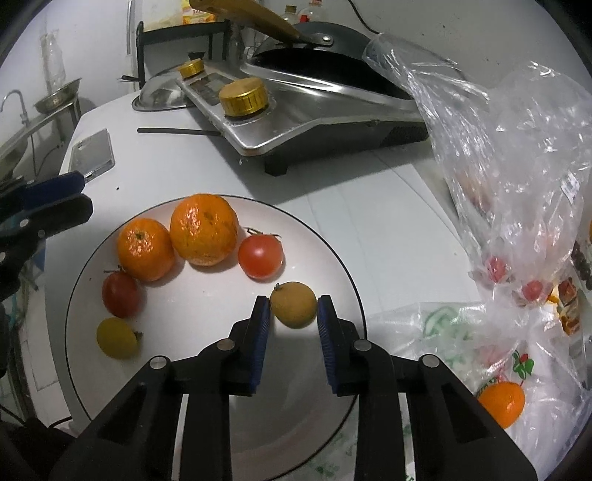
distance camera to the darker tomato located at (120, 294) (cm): 10
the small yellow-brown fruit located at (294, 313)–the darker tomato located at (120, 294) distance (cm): 10
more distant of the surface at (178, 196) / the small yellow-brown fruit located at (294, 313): surface at (178, 196)
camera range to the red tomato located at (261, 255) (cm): 13
